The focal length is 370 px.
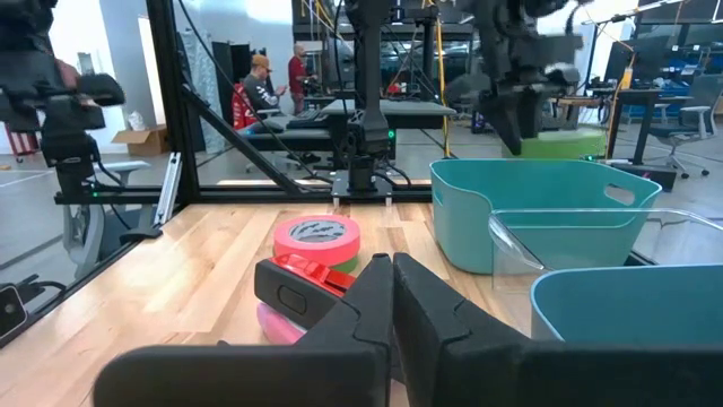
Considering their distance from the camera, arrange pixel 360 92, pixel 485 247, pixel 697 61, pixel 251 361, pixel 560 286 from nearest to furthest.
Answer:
pixel 251 361 < pixel 560 286 < pixel 485 247 < pixel 360 92 < pixel 697 61

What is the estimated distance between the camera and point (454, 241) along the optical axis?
487mm

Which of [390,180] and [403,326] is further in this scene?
[390,180]

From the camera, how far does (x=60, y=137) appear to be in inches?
28.35

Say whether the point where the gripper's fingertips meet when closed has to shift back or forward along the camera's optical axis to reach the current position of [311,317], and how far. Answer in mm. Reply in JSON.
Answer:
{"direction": "forward", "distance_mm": 209}

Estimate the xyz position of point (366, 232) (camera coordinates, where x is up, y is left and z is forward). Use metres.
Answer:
(-0.045, -0.013, 0.635)

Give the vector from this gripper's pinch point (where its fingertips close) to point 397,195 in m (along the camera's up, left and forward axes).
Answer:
(0.043, -0.069, 0.667)

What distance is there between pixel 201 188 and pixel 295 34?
4.47 m

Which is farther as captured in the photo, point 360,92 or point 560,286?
point 360,92

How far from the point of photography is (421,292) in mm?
79

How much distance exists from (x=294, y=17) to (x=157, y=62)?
455.2 cm

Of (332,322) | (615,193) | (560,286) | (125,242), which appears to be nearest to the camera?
(332,322)

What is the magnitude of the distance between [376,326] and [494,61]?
46.7 cm

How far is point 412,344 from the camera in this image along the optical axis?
0.08 m

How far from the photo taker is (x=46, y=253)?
8.049ft

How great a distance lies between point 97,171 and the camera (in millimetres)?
850

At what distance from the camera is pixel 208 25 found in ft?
16.36

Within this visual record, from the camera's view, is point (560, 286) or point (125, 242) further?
point (125, 242)

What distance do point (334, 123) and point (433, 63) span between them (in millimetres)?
709

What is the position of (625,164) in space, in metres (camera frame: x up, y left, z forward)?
(0.398, -2.529, 3.452)

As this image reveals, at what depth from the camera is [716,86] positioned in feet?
11.47

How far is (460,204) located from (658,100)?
13.566ft

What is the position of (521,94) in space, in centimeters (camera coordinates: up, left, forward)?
(14.3, -20.8, 46.7)

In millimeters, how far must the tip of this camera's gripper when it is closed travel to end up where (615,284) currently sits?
240

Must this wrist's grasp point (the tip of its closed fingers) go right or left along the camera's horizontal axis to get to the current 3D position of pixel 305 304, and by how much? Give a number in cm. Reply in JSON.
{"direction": "left", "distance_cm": 5.8}

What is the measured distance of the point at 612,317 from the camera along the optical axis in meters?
0.27

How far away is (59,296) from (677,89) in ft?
17.34
